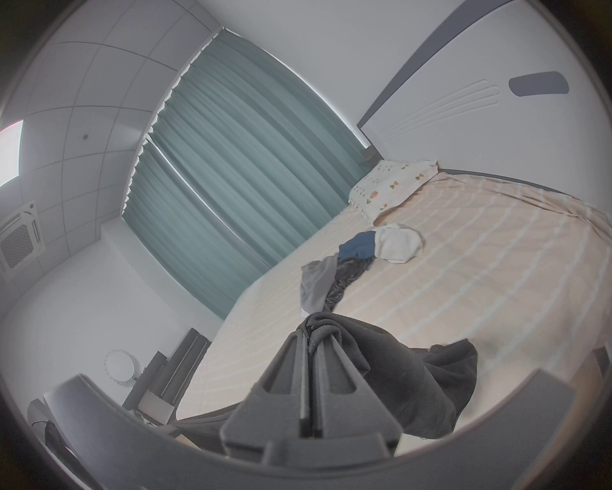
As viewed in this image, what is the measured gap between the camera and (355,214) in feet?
3.503

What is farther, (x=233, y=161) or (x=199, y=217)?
(x=199, y=217)

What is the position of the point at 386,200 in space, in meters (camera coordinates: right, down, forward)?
(0.377, -0.207, 0.708)

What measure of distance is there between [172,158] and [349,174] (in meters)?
2.140

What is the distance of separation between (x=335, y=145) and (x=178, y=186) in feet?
6.407

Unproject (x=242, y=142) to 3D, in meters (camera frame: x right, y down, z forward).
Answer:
(-0.648, -1.064, 1.479)

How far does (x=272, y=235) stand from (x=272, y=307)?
109.1 centimetres

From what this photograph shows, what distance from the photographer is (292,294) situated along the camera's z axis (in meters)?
0.879

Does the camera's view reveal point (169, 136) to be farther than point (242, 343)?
Yes

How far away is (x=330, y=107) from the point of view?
50.22 inches

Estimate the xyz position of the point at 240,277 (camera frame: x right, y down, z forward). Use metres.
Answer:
(-0.916, 0.450, 2.211)

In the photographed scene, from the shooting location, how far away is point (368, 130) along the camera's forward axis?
3.164 ft

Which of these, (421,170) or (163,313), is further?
(163,313)

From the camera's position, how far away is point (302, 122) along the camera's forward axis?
4.508 feet

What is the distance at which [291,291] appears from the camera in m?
0.906

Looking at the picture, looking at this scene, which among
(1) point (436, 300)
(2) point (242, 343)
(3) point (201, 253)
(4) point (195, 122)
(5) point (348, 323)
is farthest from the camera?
(3) point (201, 253)

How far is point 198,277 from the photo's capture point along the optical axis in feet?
7.604

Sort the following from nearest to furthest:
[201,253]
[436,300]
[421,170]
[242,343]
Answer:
[436,300] → [421,170] → [242,343] → [201,253]

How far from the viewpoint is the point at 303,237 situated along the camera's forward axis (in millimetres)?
1875

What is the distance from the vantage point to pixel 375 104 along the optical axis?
640mm

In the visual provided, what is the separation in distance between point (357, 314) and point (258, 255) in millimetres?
1747

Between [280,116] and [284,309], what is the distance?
1682 millimetres

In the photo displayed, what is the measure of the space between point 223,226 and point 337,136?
1626 mm
